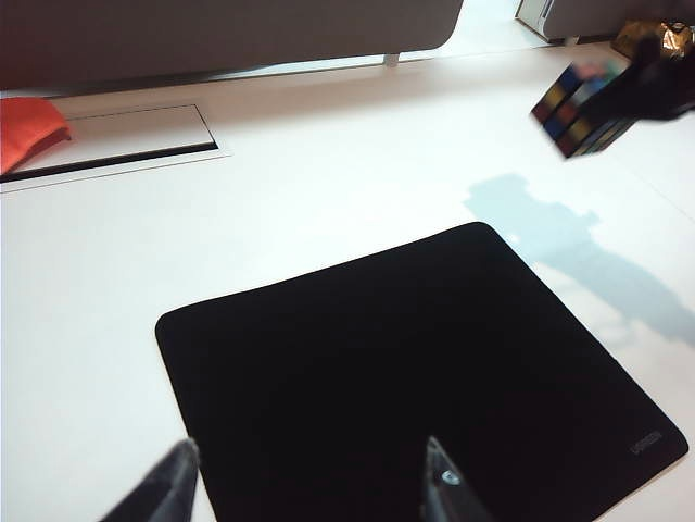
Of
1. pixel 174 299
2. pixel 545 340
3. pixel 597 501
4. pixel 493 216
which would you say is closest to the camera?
pixel 597 501

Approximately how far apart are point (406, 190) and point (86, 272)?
0.342m

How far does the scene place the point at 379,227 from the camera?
53.1 cm

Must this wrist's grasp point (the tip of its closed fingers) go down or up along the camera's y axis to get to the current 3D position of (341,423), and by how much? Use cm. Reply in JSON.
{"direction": "down", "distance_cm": 8.5}

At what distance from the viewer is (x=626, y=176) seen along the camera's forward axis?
0.678 metres

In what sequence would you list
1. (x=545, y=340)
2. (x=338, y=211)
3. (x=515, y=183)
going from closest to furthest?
(x=545, y=340)
(x=338, y=211)
(x=515, y=183)

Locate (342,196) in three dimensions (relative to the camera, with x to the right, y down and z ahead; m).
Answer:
(-0.016, -0.074, 0.555)

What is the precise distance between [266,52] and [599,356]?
536 millimetres

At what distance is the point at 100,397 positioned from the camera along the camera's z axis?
363 millimetres

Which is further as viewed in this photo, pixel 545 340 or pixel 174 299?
pixel 545 340

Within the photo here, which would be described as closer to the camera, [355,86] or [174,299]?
[174,299]

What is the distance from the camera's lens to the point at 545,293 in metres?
0.502

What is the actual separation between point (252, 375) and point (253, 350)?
0.075 feet

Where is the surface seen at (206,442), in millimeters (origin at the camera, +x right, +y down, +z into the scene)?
(-107, 128, 352)

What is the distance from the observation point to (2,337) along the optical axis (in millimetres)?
381

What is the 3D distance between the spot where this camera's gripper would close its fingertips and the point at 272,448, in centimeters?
28.3

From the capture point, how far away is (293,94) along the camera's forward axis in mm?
679

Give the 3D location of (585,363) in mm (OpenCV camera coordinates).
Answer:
(209, 92, 452)

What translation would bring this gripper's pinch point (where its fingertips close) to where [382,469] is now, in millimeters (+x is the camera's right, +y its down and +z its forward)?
(28, 112, 265)

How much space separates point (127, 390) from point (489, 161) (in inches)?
19.63

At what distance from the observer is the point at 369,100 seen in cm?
70.1

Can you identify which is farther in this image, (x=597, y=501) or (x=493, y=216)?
(x=493, y=216)

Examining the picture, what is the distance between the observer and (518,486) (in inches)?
14.45

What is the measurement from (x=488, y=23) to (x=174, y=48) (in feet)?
2.071

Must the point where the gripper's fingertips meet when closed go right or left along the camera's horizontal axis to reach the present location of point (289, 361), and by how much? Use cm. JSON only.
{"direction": "left", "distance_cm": 4.6}

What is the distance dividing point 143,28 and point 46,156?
17.9 cm

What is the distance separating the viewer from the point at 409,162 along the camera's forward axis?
61.7cm
